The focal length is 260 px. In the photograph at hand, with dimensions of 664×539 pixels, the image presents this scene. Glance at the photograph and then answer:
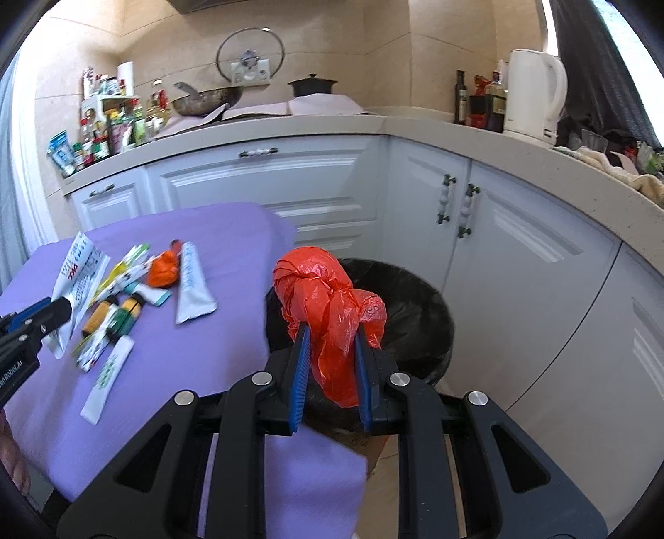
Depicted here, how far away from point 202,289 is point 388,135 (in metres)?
0.748

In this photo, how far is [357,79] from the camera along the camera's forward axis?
1056 mm

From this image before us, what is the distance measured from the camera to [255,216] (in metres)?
0.445

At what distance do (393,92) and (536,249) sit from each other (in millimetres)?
860

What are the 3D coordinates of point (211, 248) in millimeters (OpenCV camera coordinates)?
(-178, -30, 347)

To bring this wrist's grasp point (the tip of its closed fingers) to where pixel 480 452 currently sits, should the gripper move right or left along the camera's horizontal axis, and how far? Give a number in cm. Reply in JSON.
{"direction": "right", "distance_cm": 3.7}

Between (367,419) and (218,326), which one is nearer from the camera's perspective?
(367,419)

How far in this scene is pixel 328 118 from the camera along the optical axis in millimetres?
669

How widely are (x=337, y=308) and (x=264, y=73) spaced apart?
1262 millimetres

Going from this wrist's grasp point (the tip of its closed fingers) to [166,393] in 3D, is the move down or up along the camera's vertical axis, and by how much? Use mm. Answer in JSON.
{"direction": "down", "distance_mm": 63}

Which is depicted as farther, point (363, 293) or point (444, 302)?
point (444, 302)

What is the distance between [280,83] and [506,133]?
1.045 m

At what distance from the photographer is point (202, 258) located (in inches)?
12.67

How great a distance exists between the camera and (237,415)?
6.0cm

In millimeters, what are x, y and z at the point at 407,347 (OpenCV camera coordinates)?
(113, 120, 362)

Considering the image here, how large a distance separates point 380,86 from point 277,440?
125.3 centimetres

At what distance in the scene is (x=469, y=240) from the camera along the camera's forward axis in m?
0.486

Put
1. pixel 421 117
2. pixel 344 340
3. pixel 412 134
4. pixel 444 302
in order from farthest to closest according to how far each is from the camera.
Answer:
pixel 421 117 → pixel 412 134 → pixel 444 302 → pixel 344 340

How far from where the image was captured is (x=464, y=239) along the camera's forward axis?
504 millimetres

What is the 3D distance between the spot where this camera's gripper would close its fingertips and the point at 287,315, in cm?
2.8

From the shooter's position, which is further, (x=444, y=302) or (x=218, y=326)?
(x=444, y=302)

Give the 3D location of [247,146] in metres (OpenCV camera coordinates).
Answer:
(-0.254, -0.365, 0.675)

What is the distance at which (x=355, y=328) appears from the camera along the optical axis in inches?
4.44

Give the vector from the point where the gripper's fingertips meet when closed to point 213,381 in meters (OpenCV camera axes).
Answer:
(-0.094, 0.052, 0.041)

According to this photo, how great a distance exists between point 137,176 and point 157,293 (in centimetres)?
65.1

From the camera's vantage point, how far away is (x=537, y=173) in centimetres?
25.8

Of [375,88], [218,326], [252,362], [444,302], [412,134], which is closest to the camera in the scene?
[252,362]
